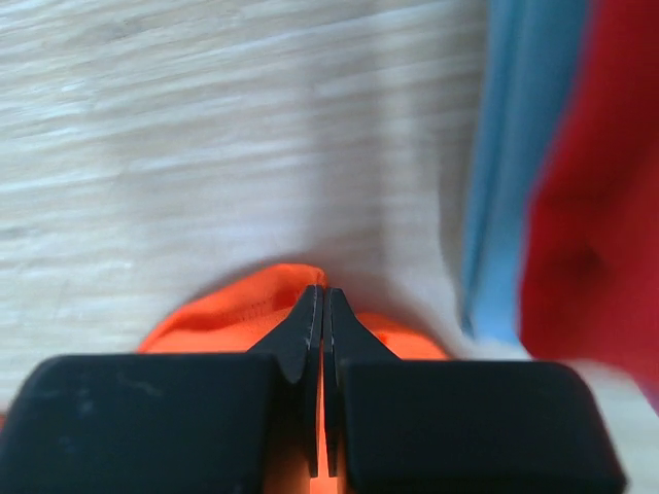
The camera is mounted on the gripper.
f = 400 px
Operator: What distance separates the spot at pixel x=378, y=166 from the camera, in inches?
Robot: 5.9in.
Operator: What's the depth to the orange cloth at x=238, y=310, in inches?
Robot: 7.0in.
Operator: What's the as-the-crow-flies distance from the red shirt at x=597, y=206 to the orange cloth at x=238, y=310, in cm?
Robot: 14.1cm.
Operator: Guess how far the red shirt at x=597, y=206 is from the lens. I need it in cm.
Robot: 8.3cm.
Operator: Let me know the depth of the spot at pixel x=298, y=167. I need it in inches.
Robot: 6.2in.
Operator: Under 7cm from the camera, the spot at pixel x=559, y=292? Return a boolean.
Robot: False
